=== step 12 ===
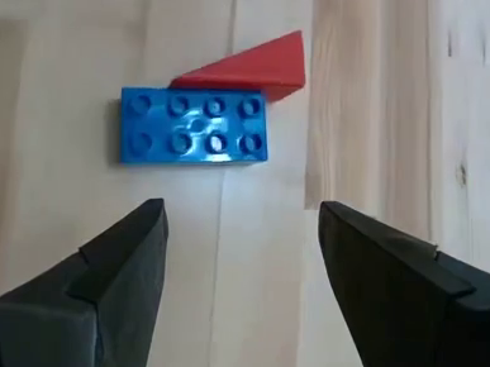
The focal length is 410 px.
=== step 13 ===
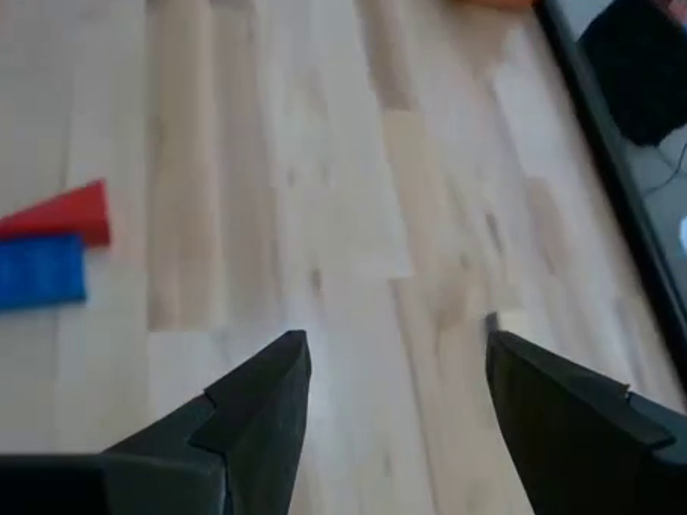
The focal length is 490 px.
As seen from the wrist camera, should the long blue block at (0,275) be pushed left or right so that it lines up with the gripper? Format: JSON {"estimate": "right"}
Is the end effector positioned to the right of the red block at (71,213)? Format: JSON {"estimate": true}
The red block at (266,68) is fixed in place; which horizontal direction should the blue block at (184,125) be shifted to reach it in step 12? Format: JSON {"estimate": "right"}
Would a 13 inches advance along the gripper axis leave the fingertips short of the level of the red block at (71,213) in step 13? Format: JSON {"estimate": false}
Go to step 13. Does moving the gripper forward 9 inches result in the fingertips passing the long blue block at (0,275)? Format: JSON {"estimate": true}
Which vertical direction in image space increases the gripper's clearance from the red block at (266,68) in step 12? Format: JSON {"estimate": "down"}
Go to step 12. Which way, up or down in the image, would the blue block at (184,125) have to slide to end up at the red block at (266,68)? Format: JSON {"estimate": "up"}
